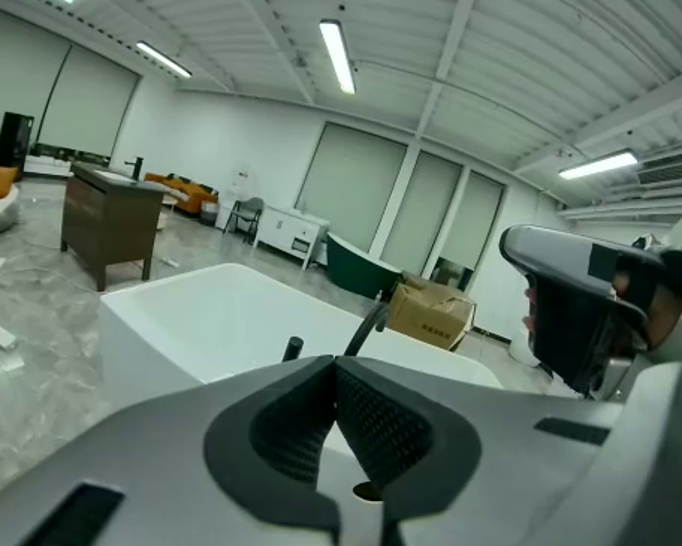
Prompt: Need depth of the spot at pixel (187, 138) from the camera. Report lengths in feet. Return JSON.
Response: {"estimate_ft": 13}

Prompt: Give me the depth of the spot at pixel (512, 91). Report lengths in feet. Return JSON.
Response: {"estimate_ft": 5}

Prompt: How far does the camera sit from the spot at pixel (418, 127), in feet? Return JSON.
Response: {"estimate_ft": 10}

Prompt: Pick the nearer of the spout at (365, 323) and the spot at pixel (323, 124). Return JSON.
Response: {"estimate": "spout at (365, 323)"}

